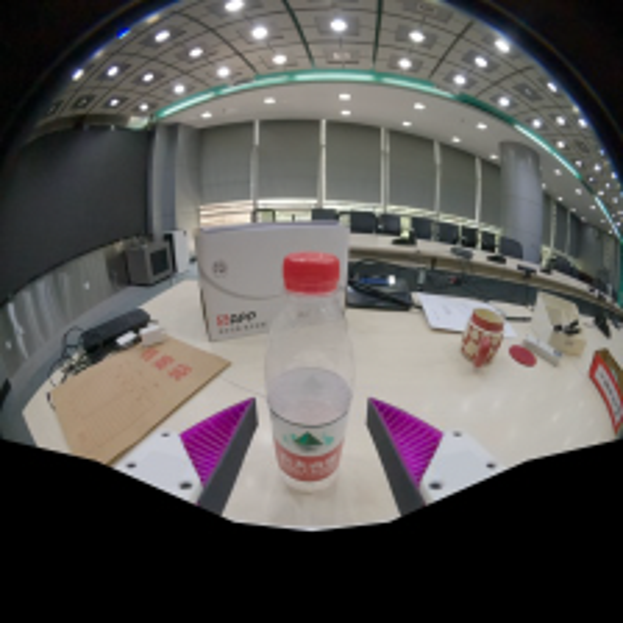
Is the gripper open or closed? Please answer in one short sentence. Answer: The gripper is open.
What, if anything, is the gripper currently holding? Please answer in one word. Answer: Nothing
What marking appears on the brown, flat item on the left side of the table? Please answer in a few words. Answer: Red printed characters
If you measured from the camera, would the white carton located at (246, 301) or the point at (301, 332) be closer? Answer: The point at (301, 332) is in front.
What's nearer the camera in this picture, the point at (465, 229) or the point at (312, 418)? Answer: Going with the point at (312, 418).
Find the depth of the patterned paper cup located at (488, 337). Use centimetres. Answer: Looks like 36.8cm.
